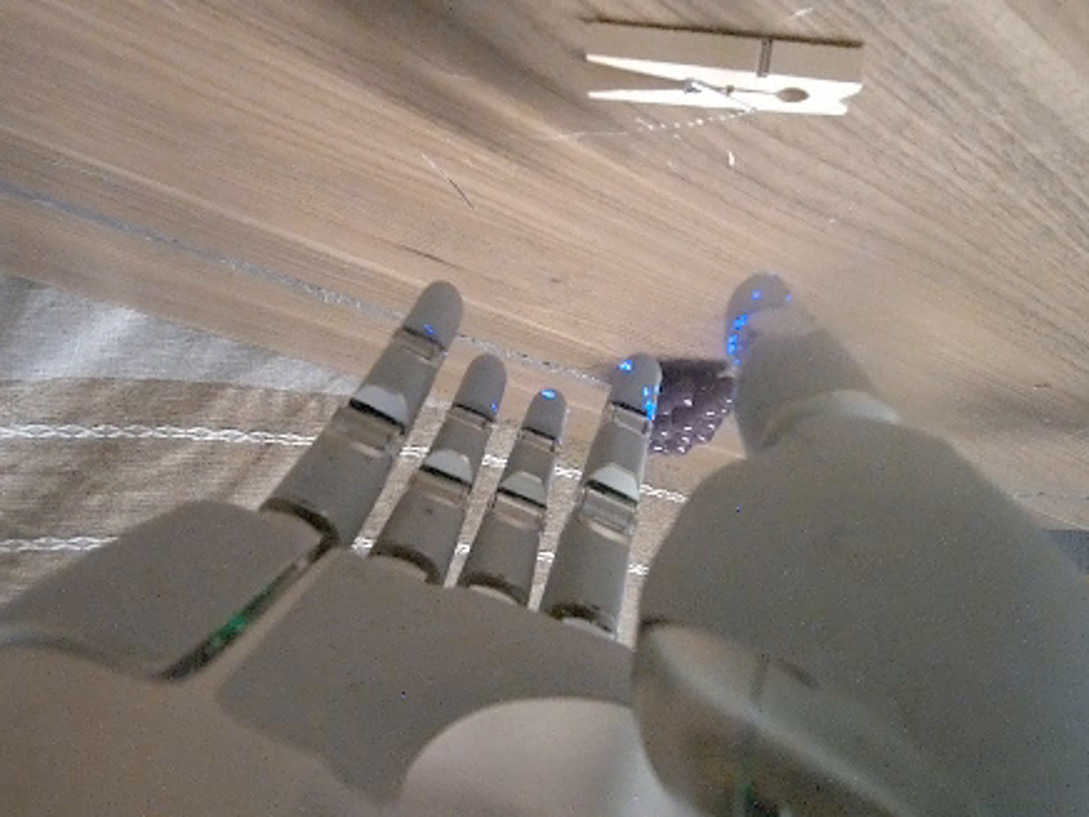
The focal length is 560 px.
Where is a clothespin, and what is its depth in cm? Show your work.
Location: (745, 73)
Edge pixels: (588, 60), (859, 84)
Size in the image = √((859 - 588)² + (84 - 60)²) = 272 px
Actual size ≈ 7.2 cm
Depth = focal length · actual size / size in the image = 560 · 7.2 / 272 = 14.8 cm
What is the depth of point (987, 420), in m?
0.393
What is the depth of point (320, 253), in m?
0.339
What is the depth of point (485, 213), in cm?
26.1
